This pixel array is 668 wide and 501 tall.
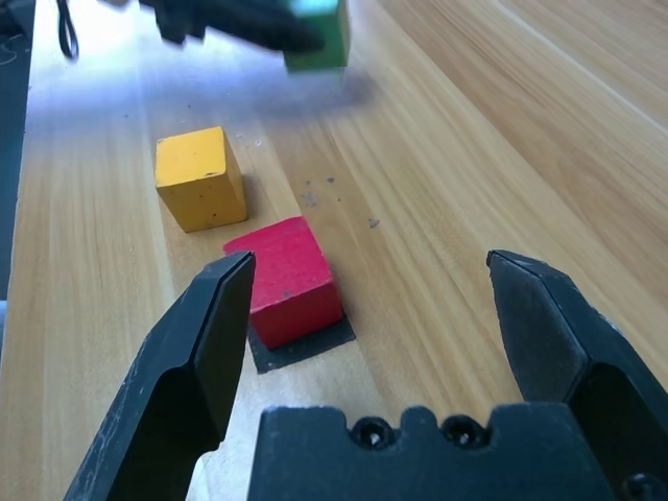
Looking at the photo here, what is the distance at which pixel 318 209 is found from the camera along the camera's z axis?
0.776 feet

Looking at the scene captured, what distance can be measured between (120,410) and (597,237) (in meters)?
0.222

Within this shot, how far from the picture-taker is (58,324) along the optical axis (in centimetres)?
21.1

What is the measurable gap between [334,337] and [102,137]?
234 mm

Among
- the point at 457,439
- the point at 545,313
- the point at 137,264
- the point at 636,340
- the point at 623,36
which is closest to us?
the point at 457,439

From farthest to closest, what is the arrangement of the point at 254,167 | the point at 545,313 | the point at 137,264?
1. the point at 254,167
2. the point at 137,264
3. the point at 545,313

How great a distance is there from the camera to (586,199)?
0.220 meters

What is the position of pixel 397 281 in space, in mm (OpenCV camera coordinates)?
(34, 16, 205)

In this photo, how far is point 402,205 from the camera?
232 mm

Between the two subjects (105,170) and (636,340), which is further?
(105,170)

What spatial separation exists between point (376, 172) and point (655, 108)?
18.0 centimetres

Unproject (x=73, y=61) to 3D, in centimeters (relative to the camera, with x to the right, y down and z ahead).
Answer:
(-22.9, -16.9, 36.3)

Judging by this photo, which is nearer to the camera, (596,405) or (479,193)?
(596,405)

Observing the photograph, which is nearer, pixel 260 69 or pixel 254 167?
pixel 254 167

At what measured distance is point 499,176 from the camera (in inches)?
9.27

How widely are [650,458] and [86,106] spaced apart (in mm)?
382

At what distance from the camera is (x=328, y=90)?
299 millimetres

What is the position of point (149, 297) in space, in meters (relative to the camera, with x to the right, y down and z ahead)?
(-0.095, 0.026, 0.215)

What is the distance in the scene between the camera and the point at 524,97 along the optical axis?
0.272 metres

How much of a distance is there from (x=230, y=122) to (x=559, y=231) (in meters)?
0.221

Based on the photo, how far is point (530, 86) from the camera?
277 millimetres

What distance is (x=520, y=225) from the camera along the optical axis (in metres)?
0.215

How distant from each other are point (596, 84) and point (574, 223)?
0.125 meters
